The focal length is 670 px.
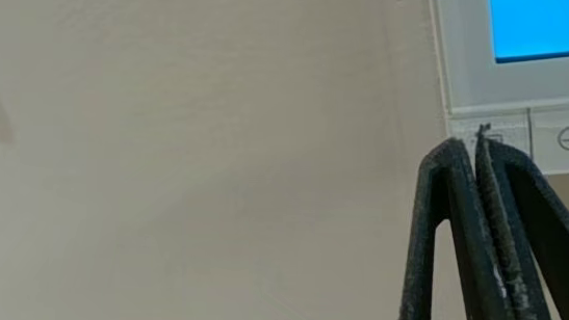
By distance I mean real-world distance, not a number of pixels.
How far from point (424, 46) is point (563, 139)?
0.034 metres

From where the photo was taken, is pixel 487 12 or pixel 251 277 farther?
pixel 251 277

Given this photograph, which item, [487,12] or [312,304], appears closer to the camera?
[487,12]

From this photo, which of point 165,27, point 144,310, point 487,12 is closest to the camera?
point 487,12

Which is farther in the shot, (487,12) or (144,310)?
(144,310)

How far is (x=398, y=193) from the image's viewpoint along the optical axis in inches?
5.95

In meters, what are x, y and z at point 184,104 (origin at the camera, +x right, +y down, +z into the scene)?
(-0.022, -0.012, 0.157)

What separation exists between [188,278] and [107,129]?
0.146ft

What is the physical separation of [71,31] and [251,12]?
0.137 feet

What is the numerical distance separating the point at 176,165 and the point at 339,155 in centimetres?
4.0

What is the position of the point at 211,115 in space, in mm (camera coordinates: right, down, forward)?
(-16, -10, 156)

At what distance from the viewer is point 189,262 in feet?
0.585

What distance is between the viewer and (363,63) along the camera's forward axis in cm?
14.0

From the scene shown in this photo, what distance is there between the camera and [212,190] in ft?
0.543

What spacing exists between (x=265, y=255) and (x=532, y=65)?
0.277ft

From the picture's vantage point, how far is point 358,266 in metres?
0.164

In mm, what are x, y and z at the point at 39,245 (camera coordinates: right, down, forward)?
(-64, 23, 189)

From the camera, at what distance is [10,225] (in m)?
0.189

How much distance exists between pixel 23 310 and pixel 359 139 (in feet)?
0.382

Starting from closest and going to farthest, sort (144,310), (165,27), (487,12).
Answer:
(487,12) → (165,27) → (144,310)

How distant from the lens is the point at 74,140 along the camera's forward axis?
17.0 cm

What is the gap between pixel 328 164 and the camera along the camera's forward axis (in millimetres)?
153

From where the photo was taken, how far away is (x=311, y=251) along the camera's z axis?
0.166 meters
